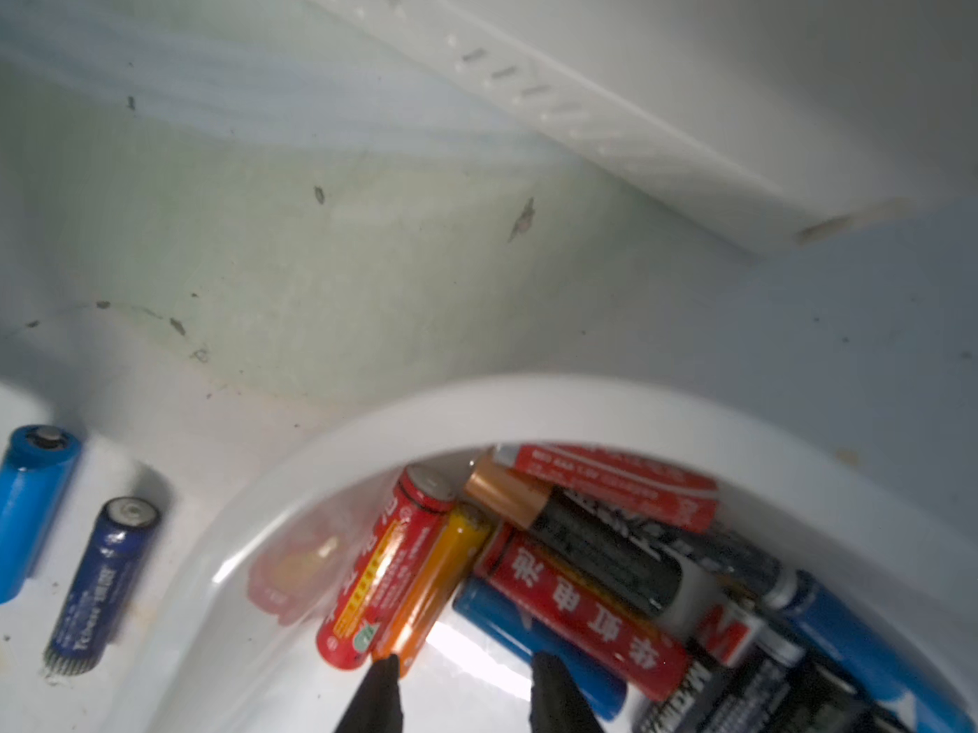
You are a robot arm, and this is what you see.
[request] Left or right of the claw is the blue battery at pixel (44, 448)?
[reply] left
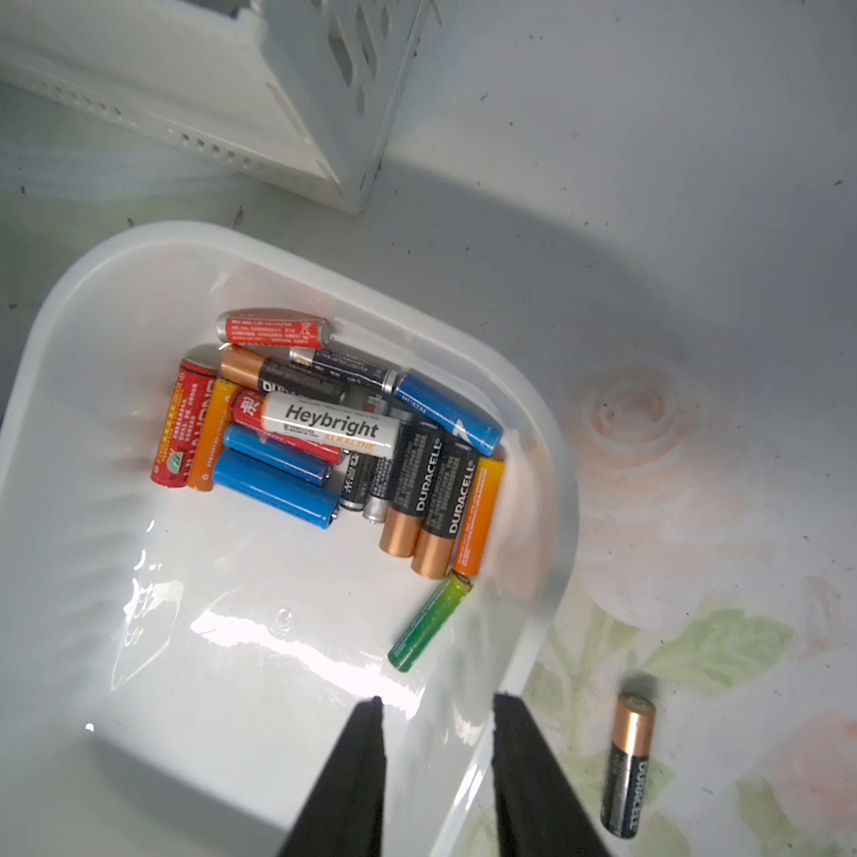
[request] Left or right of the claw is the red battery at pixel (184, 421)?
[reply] left
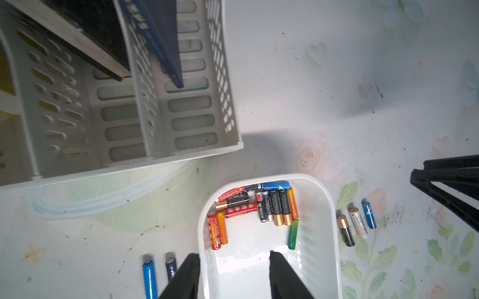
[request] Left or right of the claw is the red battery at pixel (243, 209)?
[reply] right
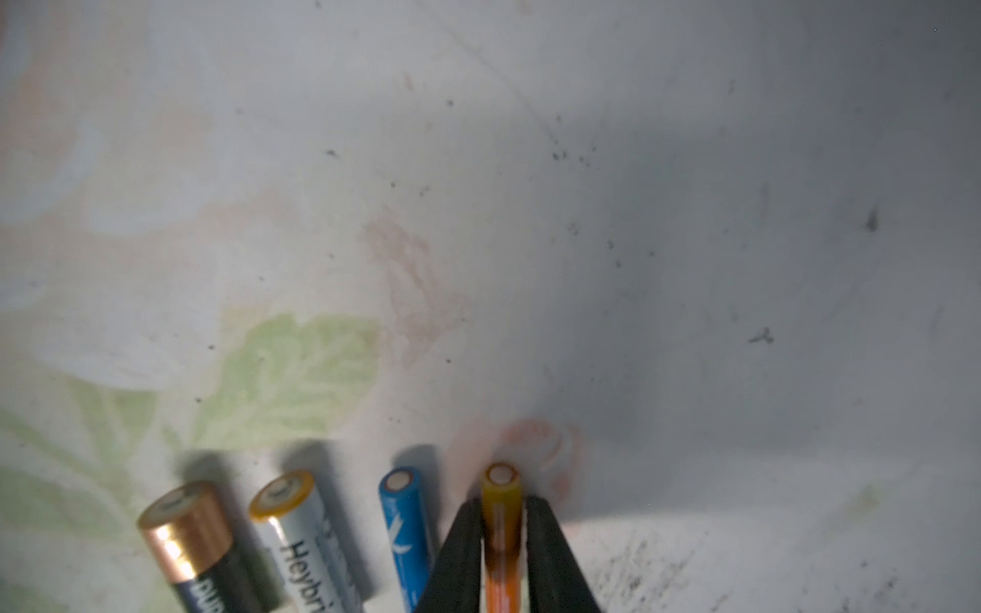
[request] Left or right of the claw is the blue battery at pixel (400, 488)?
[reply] left
